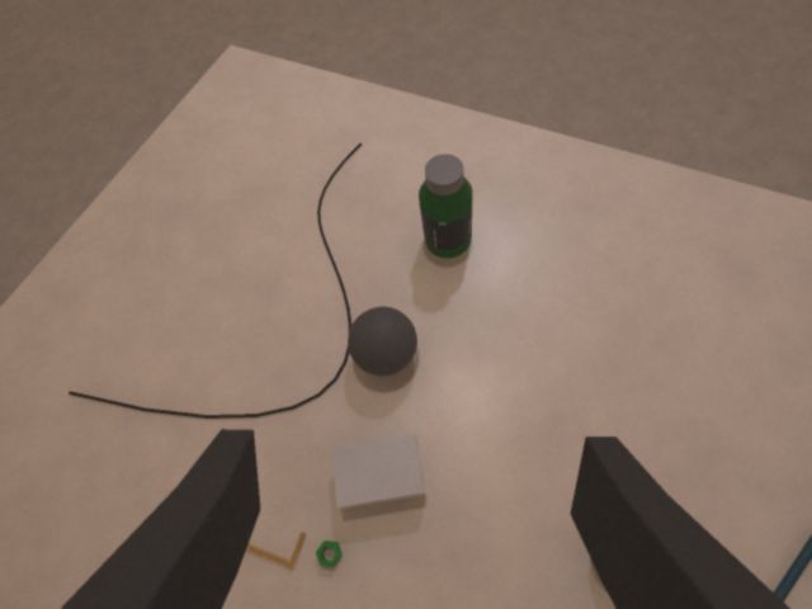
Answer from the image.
> Could you work out the full three-part move from my fingertips to the nut near (321, 556)? In centimetres, please. Number only. Positive means right and up and forward.
-6, -21, +17
> The bottle near (445, 207): offset from the fingertips, in the hand frame? In centimetres, please. Number only. Positive means right and up and forward.
+3, +2, +28
> In gripper coordinates, how is the hex key near (277, 557) offset from the fingertips? In centimetres, please. Number only. Positive means right and up and forward.
-9, -22, +17
> Still short of the ball near (382, 341) after the jaws advance 17 cm straight ahead?
yes
> Q: how far are the fingertips from pixel (803, 473)? In centimetres, please. Number only.
37
